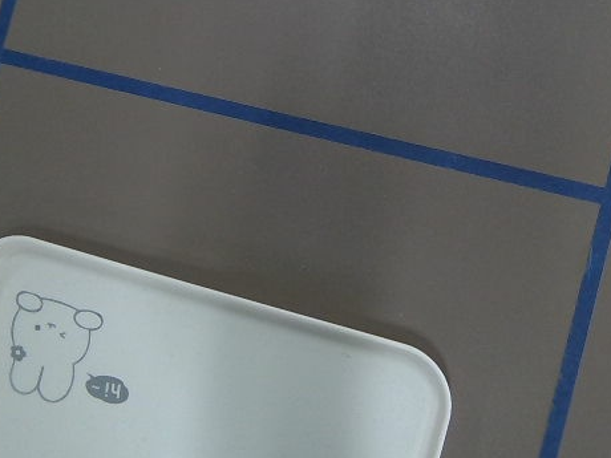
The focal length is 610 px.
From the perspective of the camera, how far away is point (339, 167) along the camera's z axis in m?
0.379

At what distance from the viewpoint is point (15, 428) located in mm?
394

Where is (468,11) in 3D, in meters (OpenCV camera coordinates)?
(0.100, -0.134, 0.372)

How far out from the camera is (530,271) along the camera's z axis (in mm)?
367

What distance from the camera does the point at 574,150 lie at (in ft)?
1.198

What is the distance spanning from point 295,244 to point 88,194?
13.9 cm

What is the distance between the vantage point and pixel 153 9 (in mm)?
392

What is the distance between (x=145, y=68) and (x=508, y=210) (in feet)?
0.803

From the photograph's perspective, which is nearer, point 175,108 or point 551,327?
point 551,327

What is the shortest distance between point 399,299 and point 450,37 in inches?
6.44

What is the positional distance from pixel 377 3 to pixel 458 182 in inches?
4.84

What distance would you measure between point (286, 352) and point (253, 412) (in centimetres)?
4.2

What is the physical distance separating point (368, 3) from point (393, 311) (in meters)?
0.192

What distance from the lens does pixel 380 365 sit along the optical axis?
371 mm

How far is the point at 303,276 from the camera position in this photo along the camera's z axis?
380 mm

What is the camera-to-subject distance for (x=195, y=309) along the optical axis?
383mm

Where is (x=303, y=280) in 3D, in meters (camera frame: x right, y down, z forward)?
(-0.001, 0.032, 0.380)

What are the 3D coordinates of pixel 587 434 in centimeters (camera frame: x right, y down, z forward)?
(16.4, 12.0, 36.2)

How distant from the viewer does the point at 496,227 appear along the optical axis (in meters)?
0.369
